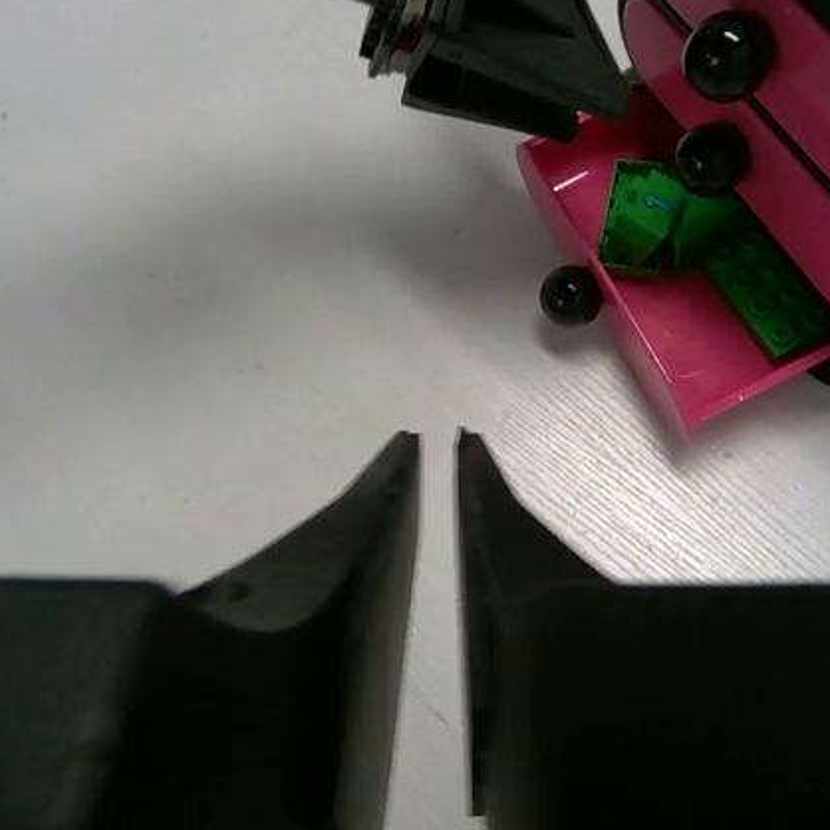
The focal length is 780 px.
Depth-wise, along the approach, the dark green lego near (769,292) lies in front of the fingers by 17.8 centimetres.
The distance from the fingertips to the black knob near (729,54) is 19.1 centimetres.
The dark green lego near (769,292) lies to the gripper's right.
